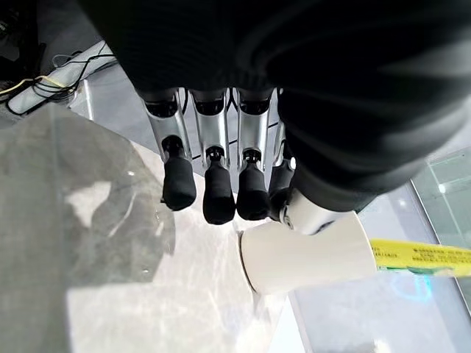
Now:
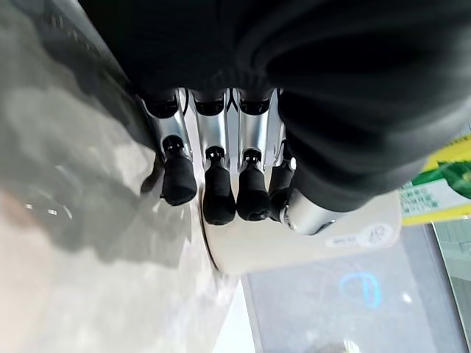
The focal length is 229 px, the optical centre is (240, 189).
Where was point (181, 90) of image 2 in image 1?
on the gripper
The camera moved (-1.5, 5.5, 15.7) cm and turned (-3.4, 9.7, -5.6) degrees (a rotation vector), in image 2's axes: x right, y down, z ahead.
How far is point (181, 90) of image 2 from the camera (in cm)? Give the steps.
Match in image 1: it moves with the camera, so can't triangulate
Depth: about 10.9 cm
